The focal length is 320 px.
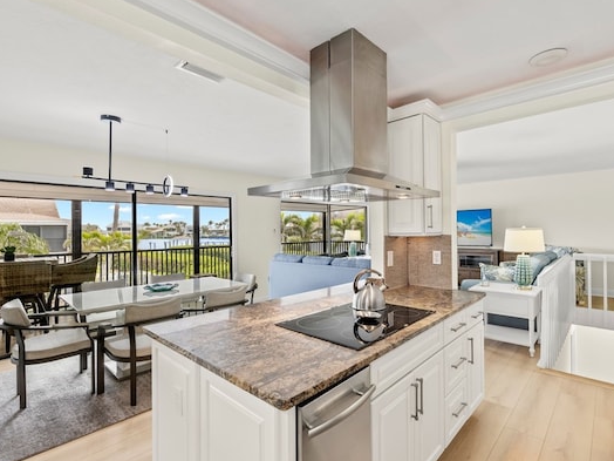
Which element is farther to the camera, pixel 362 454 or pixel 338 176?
pixel 338 176

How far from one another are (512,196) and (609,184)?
1.70 meters

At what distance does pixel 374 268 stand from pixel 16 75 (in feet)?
9.65

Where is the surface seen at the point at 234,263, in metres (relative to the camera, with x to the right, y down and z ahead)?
(-1.31, 0.61, 6.07)

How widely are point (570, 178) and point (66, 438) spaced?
8.53m

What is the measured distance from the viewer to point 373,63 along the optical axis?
184 cm

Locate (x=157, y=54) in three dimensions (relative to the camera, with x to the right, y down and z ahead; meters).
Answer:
(-0.93, -1.10, 2.10)

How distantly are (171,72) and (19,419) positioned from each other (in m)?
2.79

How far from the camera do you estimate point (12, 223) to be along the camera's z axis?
4274mm

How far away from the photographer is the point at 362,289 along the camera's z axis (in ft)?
6.20

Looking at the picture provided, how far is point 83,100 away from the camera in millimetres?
2788

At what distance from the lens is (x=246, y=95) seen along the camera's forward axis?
8.80 ft

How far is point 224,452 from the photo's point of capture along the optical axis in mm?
1242

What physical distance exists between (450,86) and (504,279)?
108 inches

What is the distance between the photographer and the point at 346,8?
1540 millimetres

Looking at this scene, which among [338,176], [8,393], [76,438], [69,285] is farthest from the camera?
[69,285]

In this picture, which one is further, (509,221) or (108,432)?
(509,221)

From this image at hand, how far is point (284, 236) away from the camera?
7.51 metres

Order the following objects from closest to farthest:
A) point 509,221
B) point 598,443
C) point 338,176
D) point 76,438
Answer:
point 338,176 < point 598,443 < point 76,438 < point 509,221

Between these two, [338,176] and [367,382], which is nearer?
[367,382]

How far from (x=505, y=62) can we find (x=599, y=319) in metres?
4.83

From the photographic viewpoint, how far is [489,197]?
7459 millimetres

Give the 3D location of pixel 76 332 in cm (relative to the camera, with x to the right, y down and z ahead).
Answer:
(-207, 93, 306)
